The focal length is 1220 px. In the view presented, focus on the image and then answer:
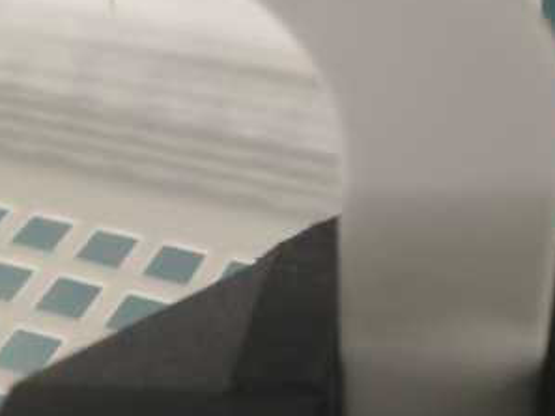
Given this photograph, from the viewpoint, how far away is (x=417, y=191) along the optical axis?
0.327ft

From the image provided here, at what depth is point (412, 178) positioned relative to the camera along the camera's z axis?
99 millimetres

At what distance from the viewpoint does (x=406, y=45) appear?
0.306 feet

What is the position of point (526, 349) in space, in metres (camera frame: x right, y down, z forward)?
(0.022, 0.013, 0.107)

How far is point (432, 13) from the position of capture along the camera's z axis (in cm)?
9.2

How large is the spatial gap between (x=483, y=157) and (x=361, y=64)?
12mm

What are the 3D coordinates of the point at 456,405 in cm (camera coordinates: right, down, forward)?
(1.7, 1.8, 11.2)

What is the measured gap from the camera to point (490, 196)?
99mm

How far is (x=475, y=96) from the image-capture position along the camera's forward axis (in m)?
0.094

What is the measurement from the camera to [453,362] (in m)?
0.109

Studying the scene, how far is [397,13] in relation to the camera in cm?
9.2

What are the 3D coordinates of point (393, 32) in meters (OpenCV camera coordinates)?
(0.009, -0.013, 0.093)

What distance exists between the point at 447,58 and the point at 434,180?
0.011 meters

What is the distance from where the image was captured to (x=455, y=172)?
9.8 centimetres
